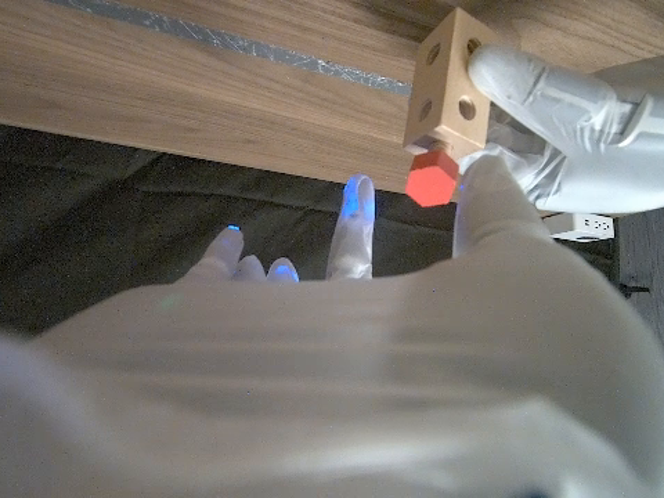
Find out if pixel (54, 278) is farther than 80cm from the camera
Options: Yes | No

No

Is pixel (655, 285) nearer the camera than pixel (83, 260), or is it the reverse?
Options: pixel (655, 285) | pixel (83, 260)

pixel (83, 260)

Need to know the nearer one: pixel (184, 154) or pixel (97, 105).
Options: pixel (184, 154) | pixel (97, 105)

pixel (97, 105)

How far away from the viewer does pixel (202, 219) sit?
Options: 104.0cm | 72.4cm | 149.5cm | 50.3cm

50.3cm

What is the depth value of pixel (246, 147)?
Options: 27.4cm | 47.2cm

47.2cm

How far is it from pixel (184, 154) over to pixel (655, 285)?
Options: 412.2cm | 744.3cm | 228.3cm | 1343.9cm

228.3cm

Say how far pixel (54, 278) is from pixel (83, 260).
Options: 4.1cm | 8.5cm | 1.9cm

4.1cm

